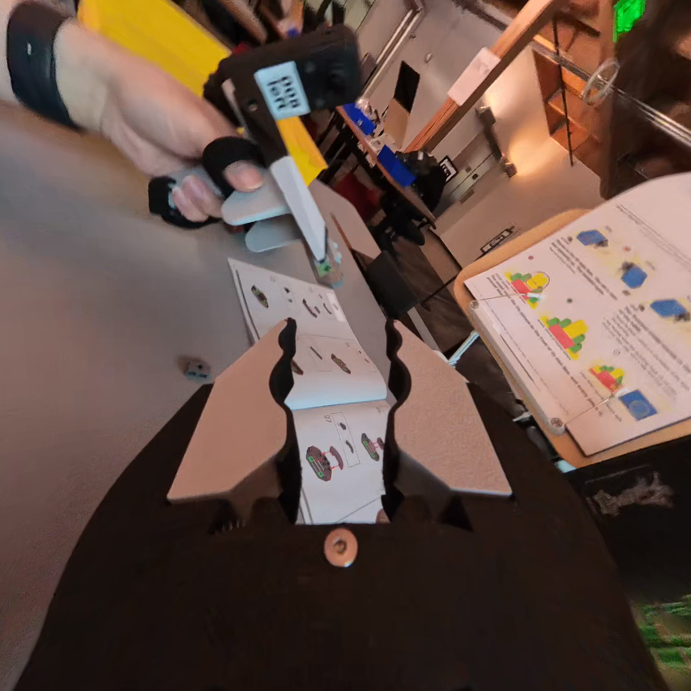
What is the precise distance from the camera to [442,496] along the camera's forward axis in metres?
0.06

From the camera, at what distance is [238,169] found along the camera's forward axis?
0.18 meters

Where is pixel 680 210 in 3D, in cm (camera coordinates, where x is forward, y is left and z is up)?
(39.2, -45.3, 18.3)

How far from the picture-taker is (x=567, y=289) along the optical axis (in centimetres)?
41.3

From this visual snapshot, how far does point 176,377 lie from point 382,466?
0.21m

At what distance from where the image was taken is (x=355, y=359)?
38.0 cm

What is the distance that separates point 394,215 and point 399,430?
2668 millimetres

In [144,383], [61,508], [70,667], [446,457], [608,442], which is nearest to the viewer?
[70,667]

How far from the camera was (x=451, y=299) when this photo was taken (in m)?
4.73

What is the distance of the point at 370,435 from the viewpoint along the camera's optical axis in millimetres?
323

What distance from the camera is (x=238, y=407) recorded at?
8.4 cm

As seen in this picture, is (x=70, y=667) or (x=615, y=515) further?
(x=615, y=515)

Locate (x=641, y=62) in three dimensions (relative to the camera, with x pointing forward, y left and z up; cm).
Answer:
(327.5, -334.0, 320.2)

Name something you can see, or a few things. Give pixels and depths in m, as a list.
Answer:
- assembly (329, 267): 0.185 m
- stand (598, 317): 0.388 m
- open instruction booklet (336, 377): 0.323 m

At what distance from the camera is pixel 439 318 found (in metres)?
3.52

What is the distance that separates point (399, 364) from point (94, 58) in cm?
27.3

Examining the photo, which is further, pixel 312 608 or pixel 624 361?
pixel 624 361

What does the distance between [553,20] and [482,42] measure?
1.29 metres
